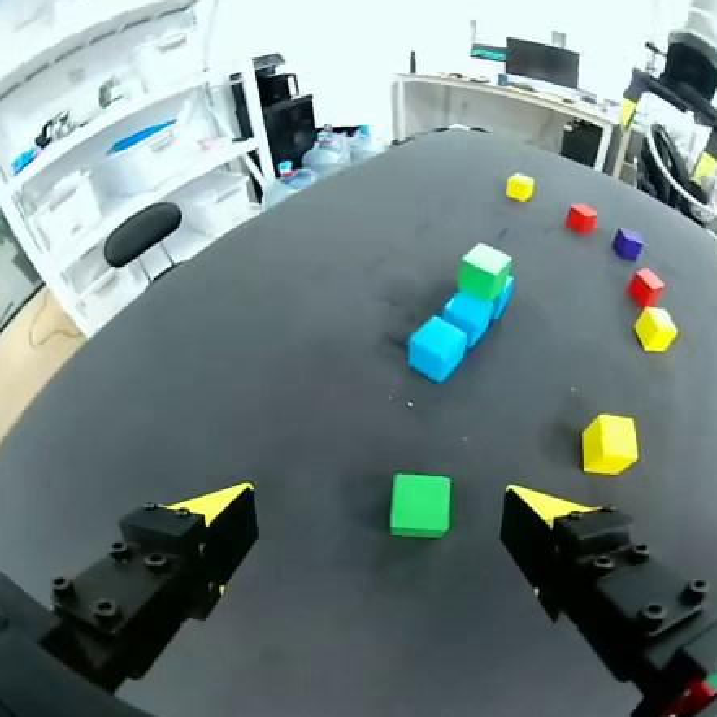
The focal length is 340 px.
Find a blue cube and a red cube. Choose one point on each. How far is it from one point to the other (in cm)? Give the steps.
Blue cube: pixel (436, 342), depth ≈ 23.3 cm
Red cube: pixel (646, 285), depth ≈ 27.4 cm
Offset across the image ≈ 25.4 cm
Depth offset = 27.4 - 23.3 = 4.1 cm
Distance = sqrt(offset across the image^2 + depth offset^2) = sqrt(25.4^2 + 4.1^2) = 25.7 cm
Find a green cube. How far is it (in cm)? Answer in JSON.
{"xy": [418, 495], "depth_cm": 17.2}
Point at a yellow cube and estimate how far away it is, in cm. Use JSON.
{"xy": [610, 438], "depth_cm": 18.0}
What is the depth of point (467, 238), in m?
0.36
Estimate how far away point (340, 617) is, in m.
0.15
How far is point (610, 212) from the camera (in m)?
0.42
